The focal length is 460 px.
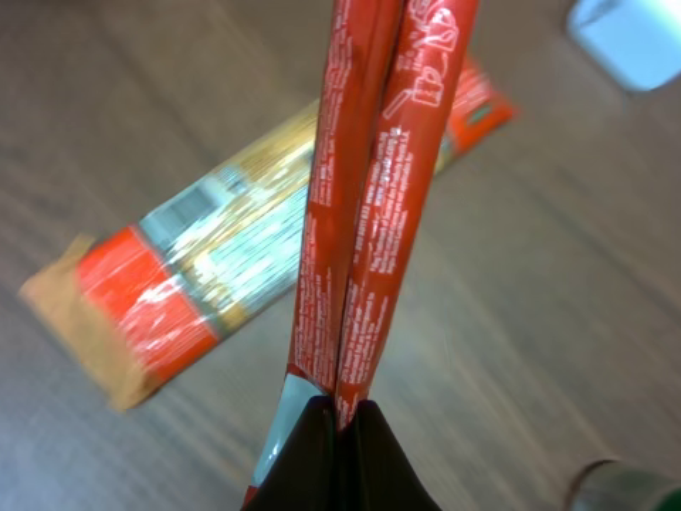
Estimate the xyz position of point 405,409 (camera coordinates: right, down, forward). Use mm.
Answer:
(40, 94, 281)

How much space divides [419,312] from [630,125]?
0.228 meters

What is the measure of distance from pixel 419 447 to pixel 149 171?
0.240m

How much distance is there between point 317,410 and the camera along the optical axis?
0.277ft

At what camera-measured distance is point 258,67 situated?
0.318 meters

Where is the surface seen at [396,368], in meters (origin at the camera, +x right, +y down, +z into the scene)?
(0.035, 0.070, 0.286)

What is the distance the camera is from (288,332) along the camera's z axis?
282 millimetres

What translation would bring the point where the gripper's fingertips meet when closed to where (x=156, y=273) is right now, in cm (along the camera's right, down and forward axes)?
(-10.1, -2.5, 15.6)

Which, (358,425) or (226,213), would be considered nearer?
(358,425)

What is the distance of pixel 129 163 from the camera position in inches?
11.50

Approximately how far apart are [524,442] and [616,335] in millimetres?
99

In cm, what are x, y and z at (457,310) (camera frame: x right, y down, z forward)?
(7.6, 3.6, 29.8)

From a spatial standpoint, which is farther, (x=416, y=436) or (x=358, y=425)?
(x=416, y=436)

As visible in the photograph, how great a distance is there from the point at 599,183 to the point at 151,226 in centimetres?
30.8

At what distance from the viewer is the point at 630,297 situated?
0.316 m

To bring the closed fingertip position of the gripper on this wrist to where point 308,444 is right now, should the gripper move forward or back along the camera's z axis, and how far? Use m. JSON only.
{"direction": "back", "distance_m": 0.023}

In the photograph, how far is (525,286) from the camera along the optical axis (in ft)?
1.011

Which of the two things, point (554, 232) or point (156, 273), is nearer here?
point (156, 273)

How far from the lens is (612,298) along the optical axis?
0.314m

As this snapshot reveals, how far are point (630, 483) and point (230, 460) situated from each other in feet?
0.764

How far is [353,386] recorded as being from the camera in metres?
0.082

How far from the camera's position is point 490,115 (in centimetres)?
30.6

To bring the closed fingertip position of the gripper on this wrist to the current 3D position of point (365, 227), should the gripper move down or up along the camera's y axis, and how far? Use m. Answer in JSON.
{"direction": "up", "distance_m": 0.039}

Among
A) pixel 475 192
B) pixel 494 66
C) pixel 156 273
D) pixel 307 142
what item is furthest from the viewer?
pixel 494 66

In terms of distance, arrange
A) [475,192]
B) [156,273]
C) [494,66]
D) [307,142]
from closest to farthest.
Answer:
[156,273] → [307,142] → [475,192] → [494,66]

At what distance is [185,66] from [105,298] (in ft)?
0.543

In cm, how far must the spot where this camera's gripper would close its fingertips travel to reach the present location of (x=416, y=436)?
20.3
